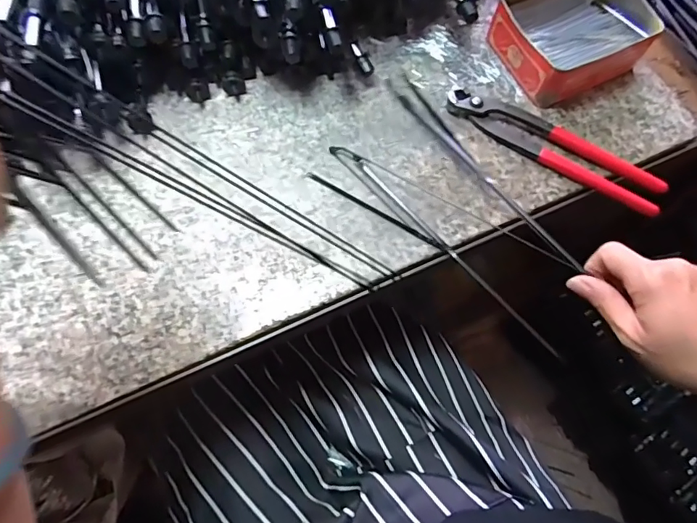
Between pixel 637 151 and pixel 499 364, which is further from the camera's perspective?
pixel 499 364

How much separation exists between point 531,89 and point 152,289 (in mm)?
362

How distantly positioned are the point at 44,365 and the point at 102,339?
0.137ft

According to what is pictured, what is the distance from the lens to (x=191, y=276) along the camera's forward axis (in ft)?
1.255

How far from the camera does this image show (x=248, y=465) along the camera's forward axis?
47.3 cm

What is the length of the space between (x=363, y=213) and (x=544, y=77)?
194 millimetres

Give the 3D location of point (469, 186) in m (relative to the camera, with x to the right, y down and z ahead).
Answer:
(0.103, -0.063, 0.406)

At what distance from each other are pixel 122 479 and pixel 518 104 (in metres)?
0.770

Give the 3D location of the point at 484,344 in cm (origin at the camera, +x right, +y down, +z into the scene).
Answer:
(32.5, 19.6, 114.6)

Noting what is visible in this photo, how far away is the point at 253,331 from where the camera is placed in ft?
1.209

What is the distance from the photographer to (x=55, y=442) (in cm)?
71.6

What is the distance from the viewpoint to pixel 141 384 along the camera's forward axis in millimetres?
355

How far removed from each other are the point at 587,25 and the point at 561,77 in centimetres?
8.6

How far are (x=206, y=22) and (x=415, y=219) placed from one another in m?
0.235

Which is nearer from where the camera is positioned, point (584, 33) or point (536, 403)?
point (584, 33)

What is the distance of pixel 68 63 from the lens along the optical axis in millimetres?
373

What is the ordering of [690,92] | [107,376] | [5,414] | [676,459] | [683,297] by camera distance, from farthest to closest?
[676,459]
[690,92]
[107,376]
[683,297]
[5,414]

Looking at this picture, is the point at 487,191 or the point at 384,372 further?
the point at 384,372

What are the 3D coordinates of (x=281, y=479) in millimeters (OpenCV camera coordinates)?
(-62, 205, 472)

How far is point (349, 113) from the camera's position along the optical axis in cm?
43.1

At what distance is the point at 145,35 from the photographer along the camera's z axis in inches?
14.63

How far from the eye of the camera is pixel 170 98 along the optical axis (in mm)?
437

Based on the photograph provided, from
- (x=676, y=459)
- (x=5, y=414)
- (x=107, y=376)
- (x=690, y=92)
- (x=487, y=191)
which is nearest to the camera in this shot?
(x=5, y=414)
